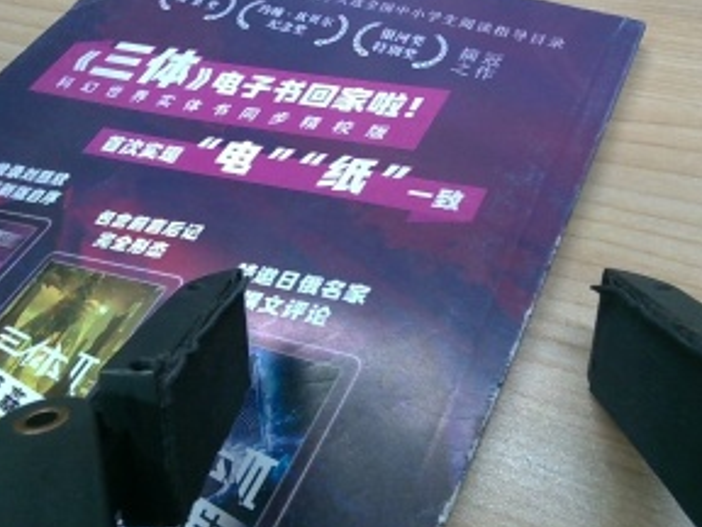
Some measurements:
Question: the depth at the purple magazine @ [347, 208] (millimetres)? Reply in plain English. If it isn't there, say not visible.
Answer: That's 127mm.

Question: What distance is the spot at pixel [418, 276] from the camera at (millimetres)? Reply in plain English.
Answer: Roughly 114mm.

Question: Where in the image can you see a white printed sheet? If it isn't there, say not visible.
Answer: not visible

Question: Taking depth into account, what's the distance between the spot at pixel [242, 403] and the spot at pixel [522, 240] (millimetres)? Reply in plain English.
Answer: 68mm or so.

